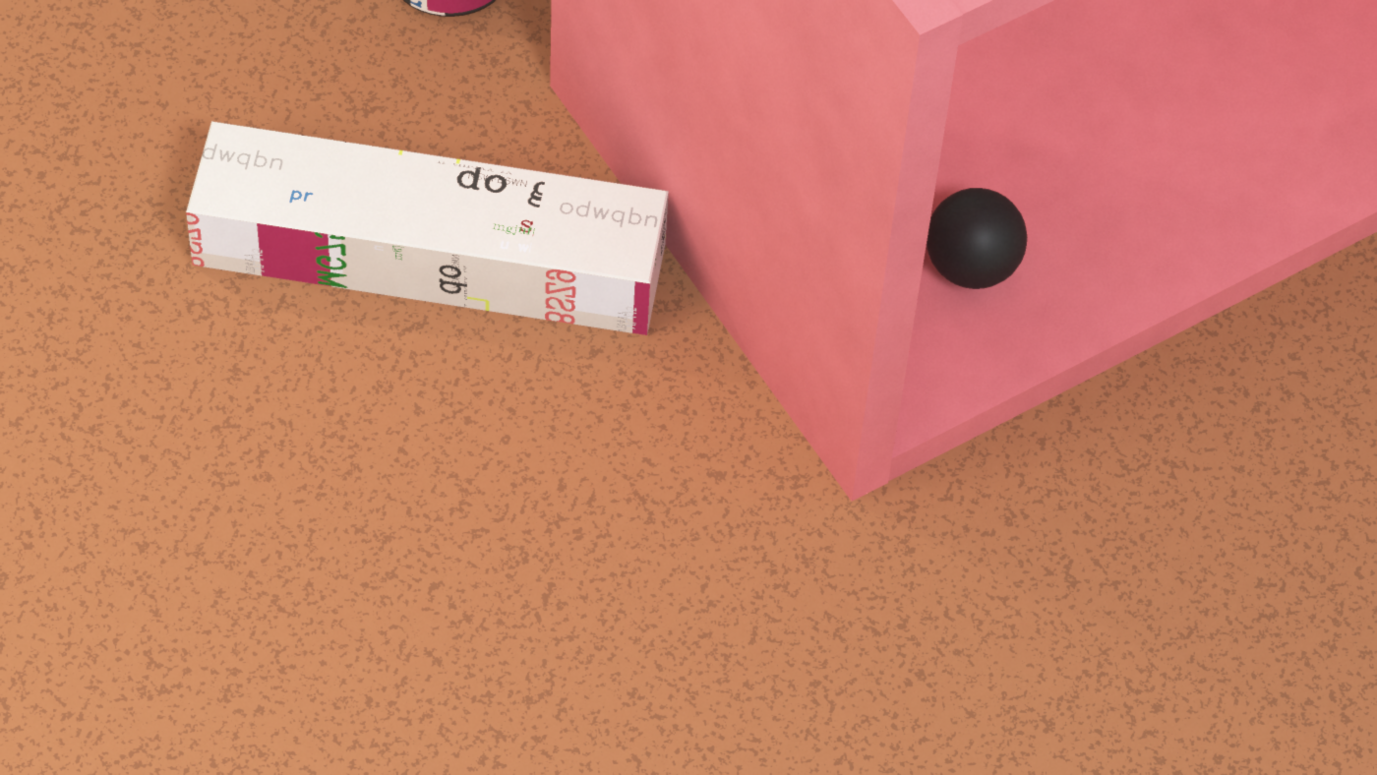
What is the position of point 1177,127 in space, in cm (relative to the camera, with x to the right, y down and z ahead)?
(20.0, -10.6, 159.7)

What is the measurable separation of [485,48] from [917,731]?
358mm

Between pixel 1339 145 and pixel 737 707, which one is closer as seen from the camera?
pixel 737 707

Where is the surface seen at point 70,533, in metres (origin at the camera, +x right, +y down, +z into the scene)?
(-0.236, 0.056, 1.492)

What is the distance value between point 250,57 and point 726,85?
0.266 meters

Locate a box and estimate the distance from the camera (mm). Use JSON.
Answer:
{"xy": [428, 227], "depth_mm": 1529}

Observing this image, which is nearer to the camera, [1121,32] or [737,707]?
[737,707]

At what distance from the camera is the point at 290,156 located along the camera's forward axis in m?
1.545

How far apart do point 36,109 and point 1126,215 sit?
44.6 centimetres

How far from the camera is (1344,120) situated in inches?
63.08

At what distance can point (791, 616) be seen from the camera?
1.486m

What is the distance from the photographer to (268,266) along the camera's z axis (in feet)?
5.092

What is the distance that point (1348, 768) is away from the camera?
1.460 m

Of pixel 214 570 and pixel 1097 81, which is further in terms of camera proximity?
pixel 1097 81

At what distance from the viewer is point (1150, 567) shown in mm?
1503

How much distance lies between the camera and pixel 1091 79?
160.9 centimetres

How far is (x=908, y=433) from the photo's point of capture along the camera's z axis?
4.961 feet

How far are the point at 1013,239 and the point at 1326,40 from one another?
191 millimetres
